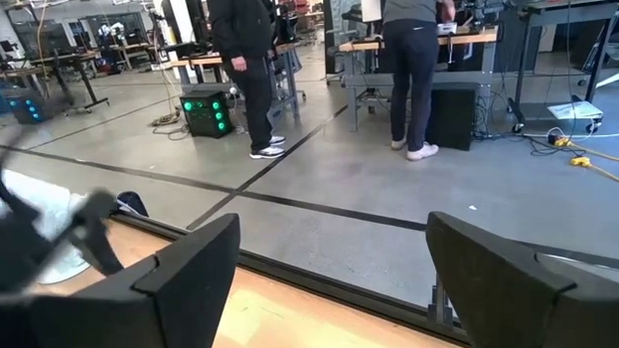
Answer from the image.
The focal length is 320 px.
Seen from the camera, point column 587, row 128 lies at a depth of 2.5 m.
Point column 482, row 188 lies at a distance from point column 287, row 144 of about 1.8 m.
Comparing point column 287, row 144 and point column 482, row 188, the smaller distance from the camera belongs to point column 482, row 188.
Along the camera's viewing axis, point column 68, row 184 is 3.0 m out.
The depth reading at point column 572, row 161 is 2.2 m.
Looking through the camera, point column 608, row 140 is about 2.4 m away.
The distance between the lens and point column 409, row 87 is 2.4 m.
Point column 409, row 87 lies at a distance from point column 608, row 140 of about 1.5 m.
